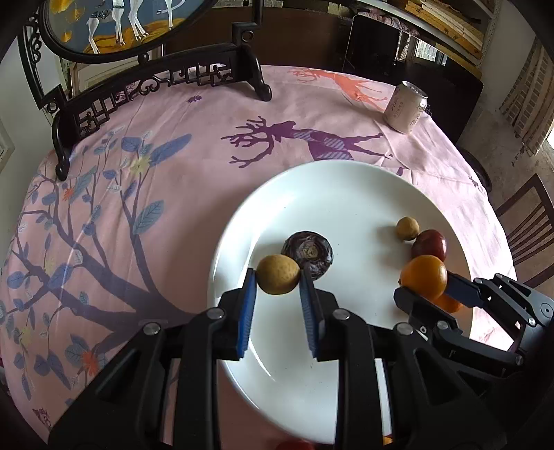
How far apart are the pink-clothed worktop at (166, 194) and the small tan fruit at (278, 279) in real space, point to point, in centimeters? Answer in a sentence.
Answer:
Measured point to point, the pink-clothed worktop at (166, 194) and the small tan fruit at (278, 279) are 15.7 cm apart.
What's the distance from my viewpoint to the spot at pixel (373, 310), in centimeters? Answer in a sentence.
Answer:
The distance between the lens and the spot at pixel (373, 310) is 15.8 cm.
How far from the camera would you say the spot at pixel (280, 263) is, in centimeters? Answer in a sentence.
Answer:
From the viewpoint of this photo, the spot at pixel (280, 263) is 11.4 cm away.
